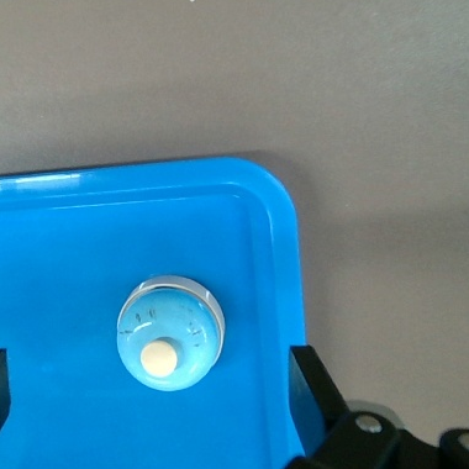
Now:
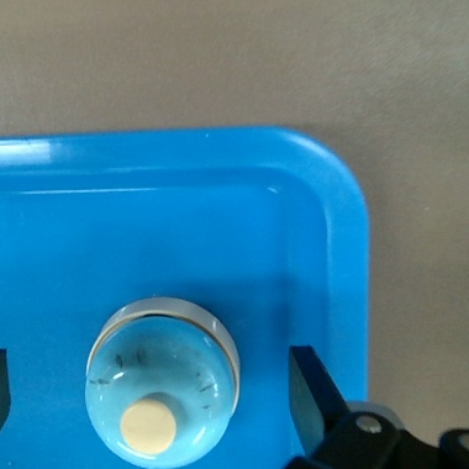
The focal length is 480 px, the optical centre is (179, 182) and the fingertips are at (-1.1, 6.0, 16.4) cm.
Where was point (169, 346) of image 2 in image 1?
[171, 306]
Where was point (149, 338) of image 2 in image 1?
[158, 302]
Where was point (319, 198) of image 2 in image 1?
[263, 204]
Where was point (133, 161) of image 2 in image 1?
[135, 185]
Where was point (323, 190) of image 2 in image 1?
[266, 199]
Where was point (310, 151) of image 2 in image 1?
[257, 172]
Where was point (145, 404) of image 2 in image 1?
[155, 344]
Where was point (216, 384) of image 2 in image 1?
[204, 330]
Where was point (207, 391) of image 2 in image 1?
[198, 335]
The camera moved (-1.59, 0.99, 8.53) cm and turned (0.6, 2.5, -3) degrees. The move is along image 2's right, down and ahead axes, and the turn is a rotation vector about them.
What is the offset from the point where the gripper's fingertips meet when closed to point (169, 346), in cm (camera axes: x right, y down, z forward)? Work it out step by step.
In image 1: (171, 306)
Lens distortion: small
Corrected for the turn = (171, 306) rotated by (-0.6, -2.5, 3) degrees = (143, 310)
Disparity in y = 310 - 346 = -36 px
Pixels from centre = 310 - 182 = 128 px
Depth = (focal length × move down - pixels from centre × move ahead) / disparity = (480 × 0.99 - 128 × 8.53) / (-36) = (475.2 - 1091.84) / (-36) = -616.64 / (-36) = 17.1 cm
Right of the camera = (x - centre x) × depth / focal length = (169 - 179) × 17.1 / 480 = -0.4 cm
Down from the camera = (y - centre y) × depth / focal length = (346 - 182) × 17.1 / 480 = 5.8 cm
From the fingertips = (right, down, depth) - fingertips = (-0.4, 5.8, 17.1) - (-1.1, 6.0, 16.4) = (0.7, -0.2, 0.7) cm
Between the fingers? maybe
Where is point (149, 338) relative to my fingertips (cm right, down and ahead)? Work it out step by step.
In image 1: (158, 302)
Lens distortion: small
Corrected for the turn = (158, 302) rotated by (-0.6, -2.5, 3) degrees = (130, 306)
Disparity in y = 306 - 338 = -32 px
Pixels from centre = 306 - 182 = 124 px
Depth = (focal length × move down - pixels from centre × move ahead) / disparity = (480 × 0.99 - 124 × 8.53) / (-32) = (475.2 - 1057.72) / (-32) = -582.52 / (-32) = 18.2 cm
Right of the camera = (x - centre x) × depth / focal length = (149 - 179) × 18.2 / 480 = -1.1 cm
Down from the camera = (y - centre y) × depth / focal length = (338 - 182) × 18.2 / 480 = 5.9 cm
From the fingertips = (right, down, depth) - fingertips = (-1.1, 5.9, 18.2) - (-1.1, 6.0, 16.4) = (0.0, -0.1, 1.8) cm
Between the fingers? no
